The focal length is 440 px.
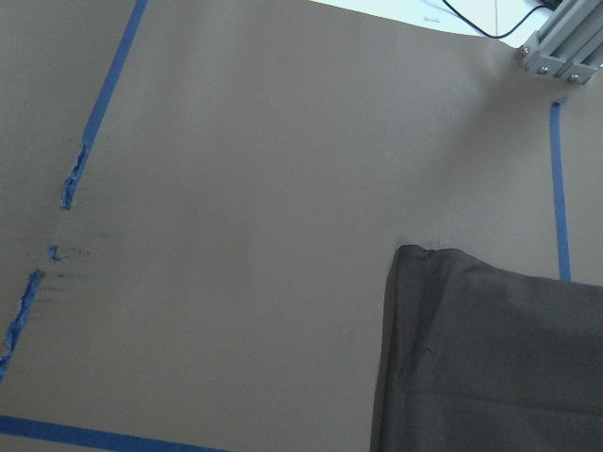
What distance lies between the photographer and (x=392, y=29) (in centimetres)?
42.9

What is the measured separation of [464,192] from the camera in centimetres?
37.5

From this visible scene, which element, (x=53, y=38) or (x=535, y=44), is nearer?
(x=53, y=38)

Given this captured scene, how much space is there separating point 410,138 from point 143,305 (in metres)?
0.258

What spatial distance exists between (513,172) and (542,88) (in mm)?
107

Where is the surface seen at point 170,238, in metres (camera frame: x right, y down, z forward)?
(-0.097, 0.007, 0.324)

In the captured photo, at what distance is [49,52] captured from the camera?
365 millimetres

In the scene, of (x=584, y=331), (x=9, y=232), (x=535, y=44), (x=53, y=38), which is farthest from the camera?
(x=535, y=44)

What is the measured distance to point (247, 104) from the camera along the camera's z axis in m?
0.375

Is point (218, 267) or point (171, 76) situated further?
point (171, 76)

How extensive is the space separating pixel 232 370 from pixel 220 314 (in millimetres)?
39

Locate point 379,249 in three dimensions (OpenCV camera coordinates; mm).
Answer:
(61, 16, 346)

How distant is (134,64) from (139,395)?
0.266 m

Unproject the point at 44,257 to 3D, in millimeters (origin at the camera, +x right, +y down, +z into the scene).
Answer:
(-180, 20, 307)

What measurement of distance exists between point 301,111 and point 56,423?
292mm

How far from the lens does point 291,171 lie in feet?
1.176

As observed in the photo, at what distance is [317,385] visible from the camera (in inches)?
11.92

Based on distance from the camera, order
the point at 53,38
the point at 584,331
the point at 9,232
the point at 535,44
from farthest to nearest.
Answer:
the point at 535,44 > the point at 53,38 > the point at 584,331 > the point at 9,232

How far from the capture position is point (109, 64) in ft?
1.211

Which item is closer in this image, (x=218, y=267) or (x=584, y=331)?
(x=218, y=267)

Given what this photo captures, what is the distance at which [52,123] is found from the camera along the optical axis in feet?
1.124

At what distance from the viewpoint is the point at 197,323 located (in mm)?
306
